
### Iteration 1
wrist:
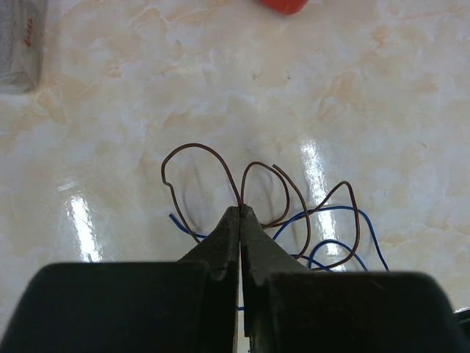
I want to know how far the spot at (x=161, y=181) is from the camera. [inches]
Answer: Approximately 7.3 in
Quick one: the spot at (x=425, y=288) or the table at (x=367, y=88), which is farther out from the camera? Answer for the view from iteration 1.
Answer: The table at (x=367, y=88)
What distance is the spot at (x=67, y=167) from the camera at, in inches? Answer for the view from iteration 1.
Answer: Approximately 7.0 in

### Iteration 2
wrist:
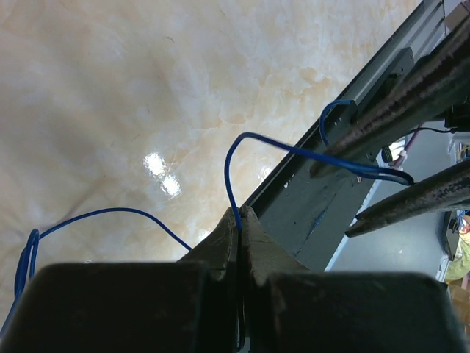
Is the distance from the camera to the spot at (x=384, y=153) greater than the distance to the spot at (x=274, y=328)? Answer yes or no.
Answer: Yes
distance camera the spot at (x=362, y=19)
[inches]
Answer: Approximately 13.1 in
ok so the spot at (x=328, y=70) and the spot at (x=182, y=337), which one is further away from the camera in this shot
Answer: The spot at (x=328, y=70)
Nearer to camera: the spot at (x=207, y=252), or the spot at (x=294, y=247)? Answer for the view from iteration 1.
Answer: The spot at (x=207, y=252)
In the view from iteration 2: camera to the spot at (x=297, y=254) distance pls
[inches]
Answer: Approximately 10.6 in
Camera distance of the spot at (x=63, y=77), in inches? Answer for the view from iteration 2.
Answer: Approximately 5.4 in
